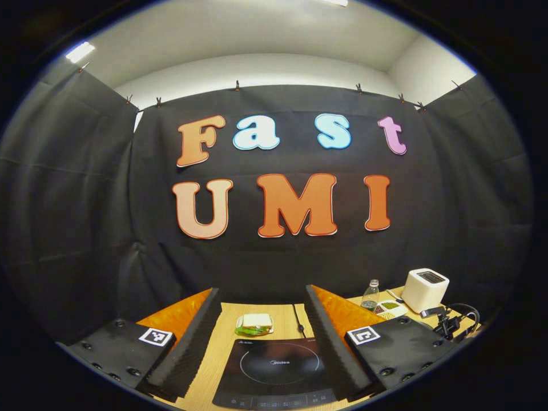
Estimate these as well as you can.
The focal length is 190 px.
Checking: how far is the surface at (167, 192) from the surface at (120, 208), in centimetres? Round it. 27
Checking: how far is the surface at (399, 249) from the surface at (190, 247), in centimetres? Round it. 104
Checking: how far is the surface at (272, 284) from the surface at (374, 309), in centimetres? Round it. 46
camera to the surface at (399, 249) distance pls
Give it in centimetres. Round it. 76
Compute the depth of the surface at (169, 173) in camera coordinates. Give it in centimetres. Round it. 77
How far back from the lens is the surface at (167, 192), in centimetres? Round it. 77
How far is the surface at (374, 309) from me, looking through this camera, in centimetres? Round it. 47
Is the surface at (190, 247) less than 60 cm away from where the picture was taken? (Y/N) N
